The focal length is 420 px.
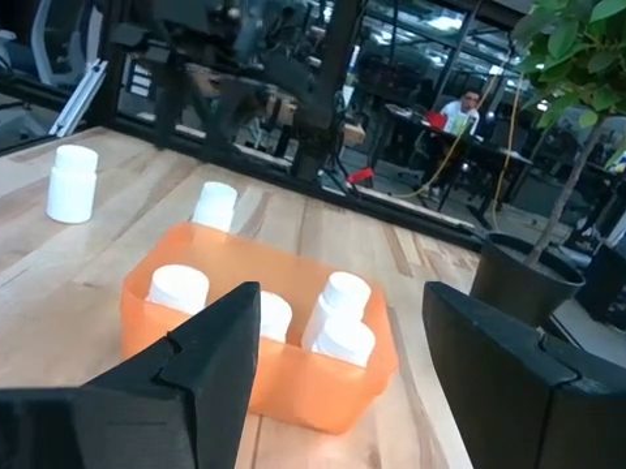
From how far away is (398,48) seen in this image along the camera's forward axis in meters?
4.105

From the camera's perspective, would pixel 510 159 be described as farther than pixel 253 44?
Yes

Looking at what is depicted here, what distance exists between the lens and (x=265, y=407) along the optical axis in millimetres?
291

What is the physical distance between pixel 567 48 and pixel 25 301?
529 millimetres

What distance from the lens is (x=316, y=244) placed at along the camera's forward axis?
0.584 meters

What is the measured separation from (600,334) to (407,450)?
347.5cm

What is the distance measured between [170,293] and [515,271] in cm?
38.8

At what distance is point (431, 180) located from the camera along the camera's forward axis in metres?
4.357

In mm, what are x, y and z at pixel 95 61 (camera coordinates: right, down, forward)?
(-348, -277, 674)

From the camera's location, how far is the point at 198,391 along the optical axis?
6.5 cm

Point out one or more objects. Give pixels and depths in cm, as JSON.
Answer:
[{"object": "basket", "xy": [312, 388], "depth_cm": 27.7}]

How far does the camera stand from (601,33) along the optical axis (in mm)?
395

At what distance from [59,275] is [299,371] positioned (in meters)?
0.222

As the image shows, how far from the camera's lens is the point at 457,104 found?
414.1cm

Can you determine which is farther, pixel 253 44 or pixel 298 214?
pixel 298 214

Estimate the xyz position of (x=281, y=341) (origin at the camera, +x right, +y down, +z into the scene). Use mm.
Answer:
(-20, 67, 264)

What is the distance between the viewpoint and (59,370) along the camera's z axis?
0.269 meters
